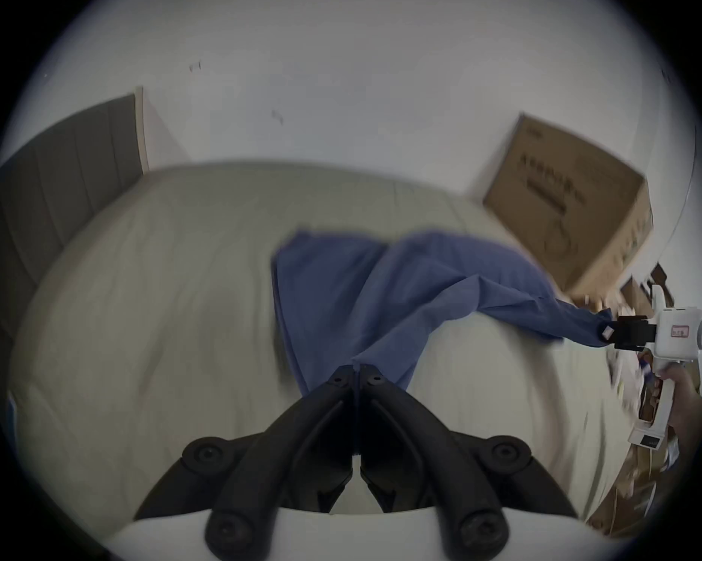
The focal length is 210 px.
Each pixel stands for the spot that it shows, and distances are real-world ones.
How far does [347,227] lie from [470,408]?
13.28 inches

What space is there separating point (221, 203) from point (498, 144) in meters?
1.010

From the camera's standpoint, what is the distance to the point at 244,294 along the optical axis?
23.4cm

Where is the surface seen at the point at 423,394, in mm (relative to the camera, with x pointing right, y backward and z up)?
(74, -192, -117)

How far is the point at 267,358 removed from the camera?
0.189 m

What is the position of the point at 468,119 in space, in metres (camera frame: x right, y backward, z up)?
(0.442, -0.574, 0.611)

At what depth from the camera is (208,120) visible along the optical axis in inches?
19.76

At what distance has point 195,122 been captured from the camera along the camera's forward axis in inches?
19.41

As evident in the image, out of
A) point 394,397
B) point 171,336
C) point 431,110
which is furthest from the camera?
point 431,110

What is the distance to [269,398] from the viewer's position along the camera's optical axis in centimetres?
16.3

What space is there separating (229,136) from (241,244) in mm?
598

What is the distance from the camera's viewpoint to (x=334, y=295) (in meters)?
0.258

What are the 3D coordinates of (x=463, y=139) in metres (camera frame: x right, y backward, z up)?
(0.434, -0.640, 0.549)

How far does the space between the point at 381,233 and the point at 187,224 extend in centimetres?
36.1

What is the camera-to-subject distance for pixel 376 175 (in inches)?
25.76

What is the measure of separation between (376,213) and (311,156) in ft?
1.394

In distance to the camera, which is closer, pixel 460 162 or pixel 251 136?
pixel 251 136

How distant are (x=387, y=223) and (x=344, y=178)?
0.243 m

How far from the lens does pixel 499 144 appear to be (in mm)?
634

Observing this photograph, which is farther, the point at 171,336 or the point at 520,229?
the point at 520,229

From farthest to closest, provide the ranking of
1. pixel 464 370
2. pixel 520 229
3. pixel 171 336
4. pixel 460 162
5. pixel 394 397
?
pixel 460 162, pixel 520 229, pixel 464 370, pixel 171 336, pixel 394 397

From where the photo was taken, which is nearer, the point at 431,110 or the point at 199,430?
the point at 199,430

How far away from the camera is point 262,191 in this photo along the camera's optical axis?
0.427 m
